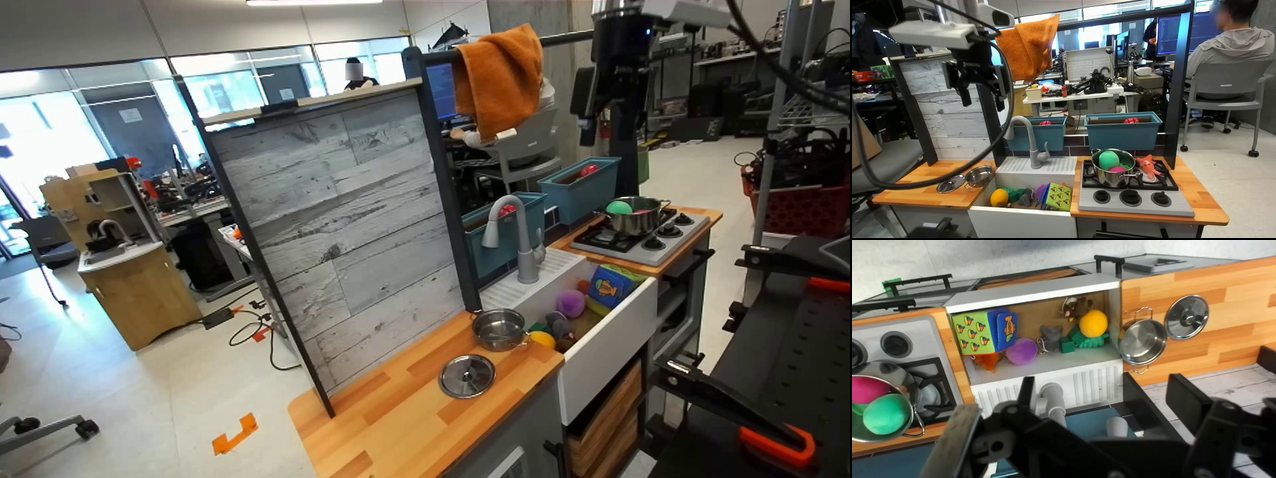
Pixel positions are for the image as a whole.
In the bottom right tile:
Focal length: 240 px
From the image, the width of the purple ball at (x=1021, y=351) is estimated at 68 millimetres.
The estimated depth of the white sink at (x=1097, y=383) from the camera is 533 millimetres.
